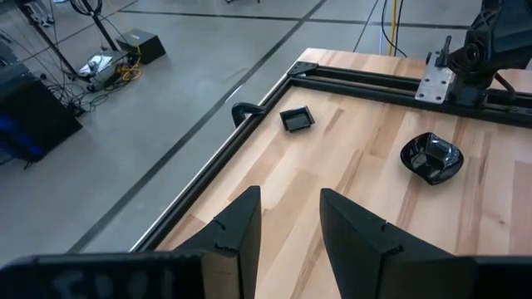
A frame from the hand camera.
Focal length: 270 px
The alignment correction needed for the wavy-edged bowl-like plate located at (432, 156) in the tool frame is 25.0 centimetres right and 9.7 centimetres down.
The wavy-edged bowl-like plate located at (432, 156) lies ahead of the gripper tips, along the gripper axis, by 30.2 centimetres.
